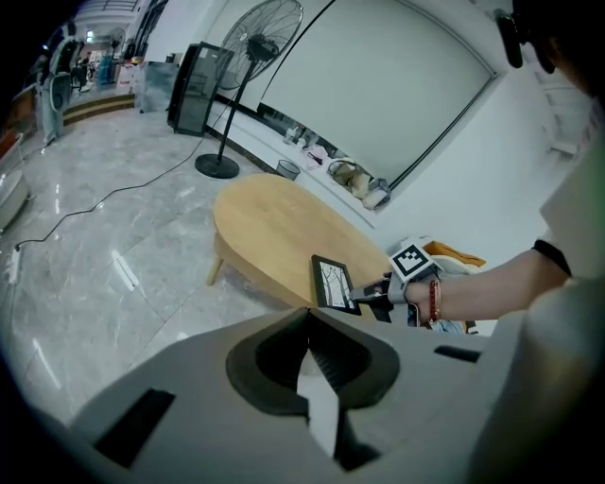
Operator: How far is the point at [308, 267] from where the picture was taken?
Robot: About 14.8 in.
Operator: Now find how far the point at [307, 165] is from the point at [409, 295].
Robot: About 53.8 in.
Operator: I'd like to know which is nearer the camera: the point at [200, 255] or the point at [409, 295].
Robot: The point at [409, 295].
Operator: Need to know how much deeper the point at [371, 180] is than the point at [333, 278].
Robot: About 41.8 in.
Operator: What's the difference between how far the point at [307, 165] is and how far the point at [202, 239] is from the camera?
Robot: About 23.6 in.
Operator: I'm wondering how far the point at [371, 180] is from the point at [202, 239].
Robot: About 63.1 in.
